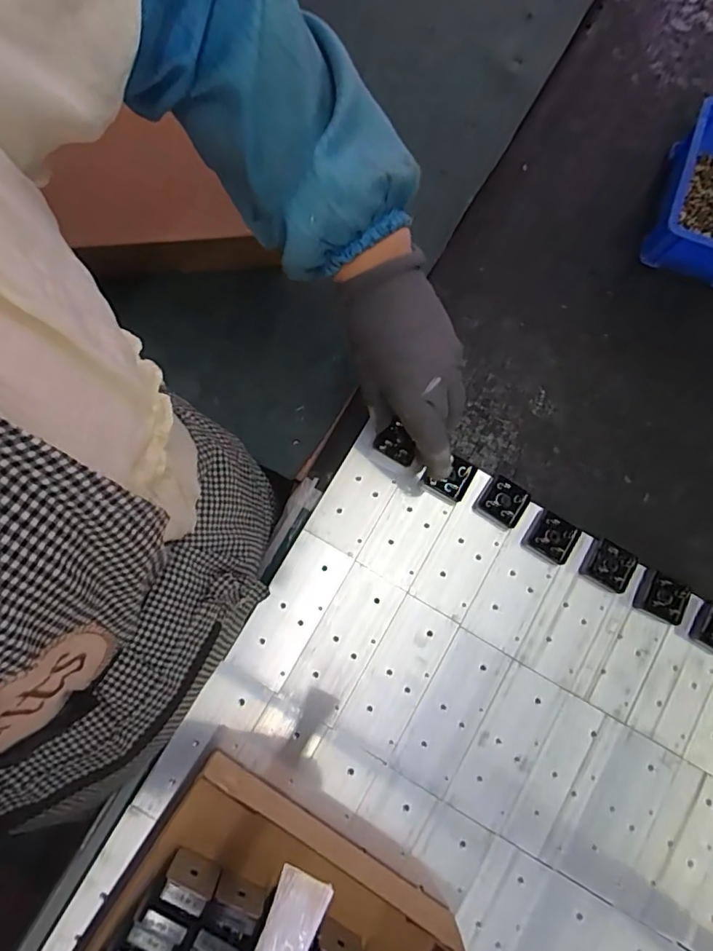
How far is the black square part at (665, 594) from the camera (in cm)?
42.5
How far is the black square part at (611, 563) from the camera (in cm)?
42.8
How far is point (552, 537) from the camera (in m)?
0.42
